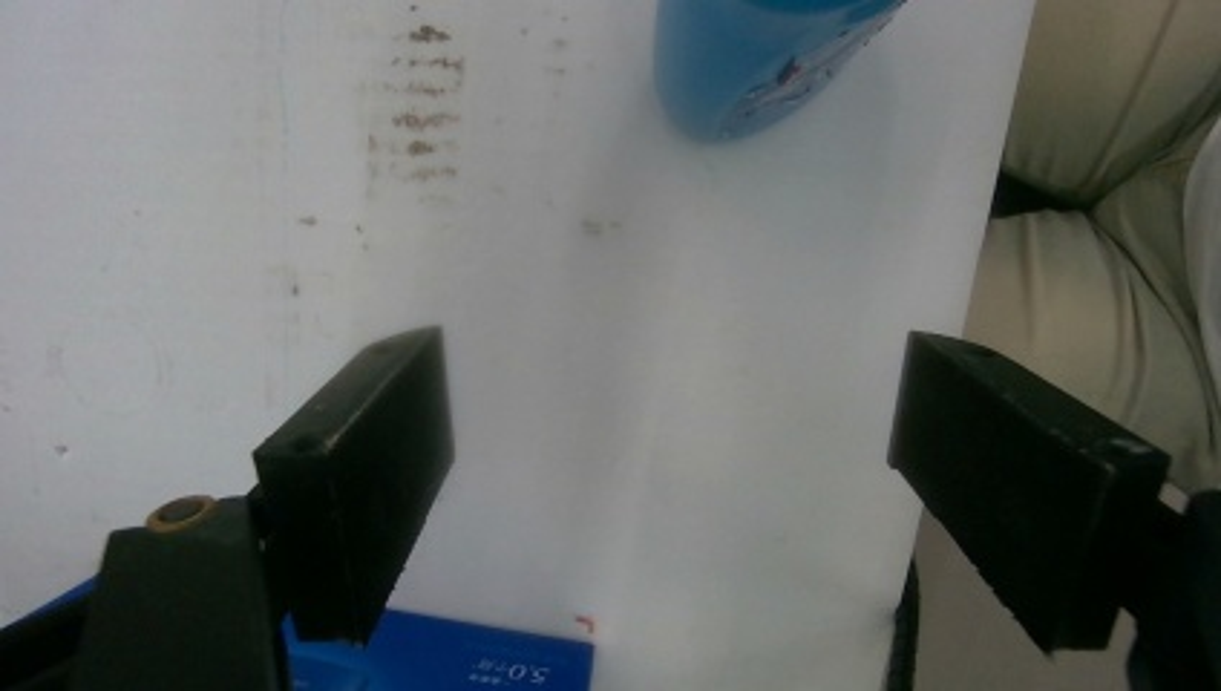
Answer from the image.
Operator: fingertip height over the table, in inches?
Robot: I'd estimate 6.3 inches.
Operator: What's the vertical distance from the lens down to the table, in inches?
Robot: The camera is at 10.7 inches.
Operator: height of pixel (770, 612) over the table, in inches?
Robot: It's 0.0 inches up.
